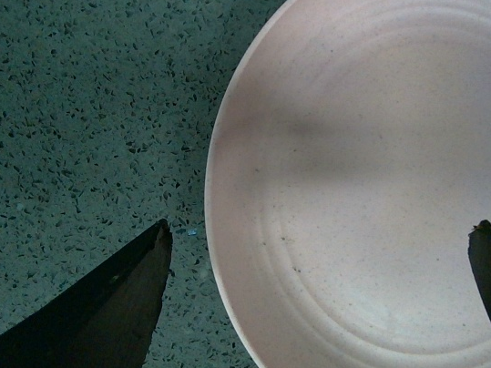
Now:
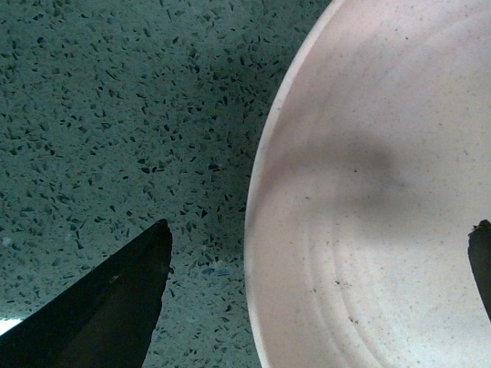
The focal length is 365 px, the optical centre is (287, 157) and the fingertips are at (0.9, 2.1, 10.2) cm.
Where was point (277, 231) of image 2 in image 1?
[233, 195]
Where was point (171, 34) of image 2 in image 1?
[153, 47]
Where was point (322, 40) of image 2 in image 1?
[261, 49]
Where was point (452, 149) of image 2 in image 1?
[369, 134]
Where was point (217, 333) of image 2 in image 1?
[187, 283]
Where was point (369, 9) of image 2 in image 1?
[299, 29]
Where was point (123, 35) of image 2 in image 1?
[117, 48]
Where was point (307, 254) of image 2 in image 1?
[257, 215]
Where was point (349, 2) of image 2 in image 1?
[281, 24]
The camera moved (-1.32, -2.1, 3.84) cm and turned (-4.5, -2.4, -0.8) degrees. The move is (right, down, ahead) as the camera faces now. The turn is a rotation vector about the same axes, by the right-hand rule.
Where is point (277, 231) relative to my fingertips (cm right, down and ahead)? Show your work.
Same point in image 1: (233, 195)
Lens distortion: small
With the camera's turn undone = (233, 195) rotated by (4.5, 2.4, 0.8) degrees = (248, 165)
Disparity in y = 165 - 231 = -66 px
Pixels from centre = 165 - 157 = 8 px
Depth = (focal length * move down - pixels from centre * move ahead) / disparity = (365 * (-2.1) - 8 * 3.84) / (-66) = (-766.5 - 30.72) / (-66) = -797.22 / (-66) = 12.1 cm
Right of the camera = (x - centre x) * depth / focal length = (277 - 287) * 12.1 / 365 = -0.3 cm
Down from the camera = (y - centre y) * depth / focal length = (231 - 157) * 12.1 / 365 = 2.5 cm
From the fingertips = (right, down, depth) - fingertips = (-0.3, 2.5, 12.1) - (0.9, 2.1, 10.2) = (-1.2, 0.4, 1.9) cm
If I closed now, would that point be between the fingertips? no
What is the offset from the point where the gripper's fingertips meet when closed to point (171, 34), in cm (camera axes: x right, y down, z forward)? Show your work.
Same point in image 1: (153, 47)
Lens distortion: small
With the camera's turn undone = (153, 47) rotated by (4.5, 2.4, 0.8) degrees = (168, 15)
Disparity in y = 15 - 34 = -19 px
Pixels from centre = 15 - 157 = -142 px
Depth = (focal length * move down - pixels from centre * move ahead) / disparity = (365 * (-2.1) - (-142) * 3.84) / (-19) = (-766.5 - (-545.28)) / (-19) = -221.22 / (-19) = 11.6 cm
Right of the camera = (x - centre x) * depth / focal length = (171 - 287) * 11.6 / 365 = -3.7 cm
Down from the camera = (y - centre y) * depth / focal length = (34 - 157) * 11.6 / 365 = -3.9 cm
From the fingertips = (right, down, depth) - fingertips = (-3.7, -3.9, 11.6) - (0.9, 2.1, 10.2) = (-4.6, -6.0, 1.4) cm
If I closed now, would that point be between the fingertips? no
